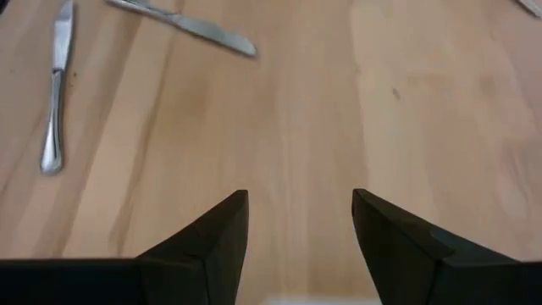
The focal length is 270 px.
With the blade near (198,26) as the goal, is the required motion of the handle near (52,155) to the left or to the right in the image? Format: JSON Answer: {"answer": "right"}
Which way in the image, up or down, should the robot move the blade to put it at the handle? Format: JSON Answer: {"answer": "down"}
